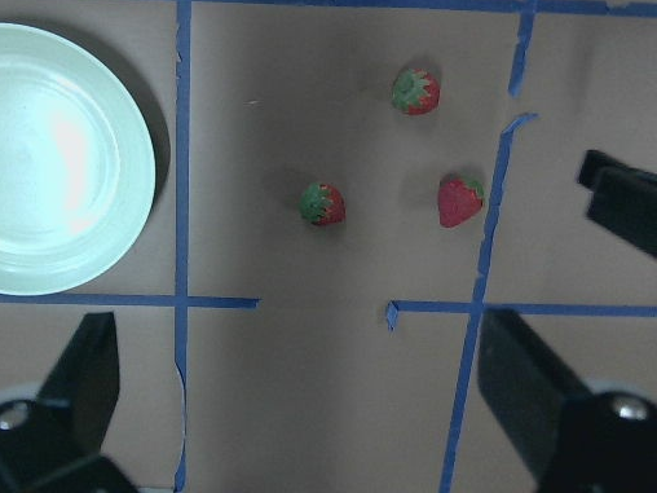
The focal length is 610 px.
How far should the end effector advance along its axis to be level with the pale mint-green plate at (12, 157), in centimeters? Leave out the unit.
28.0

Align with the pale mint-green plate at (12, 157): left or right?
left

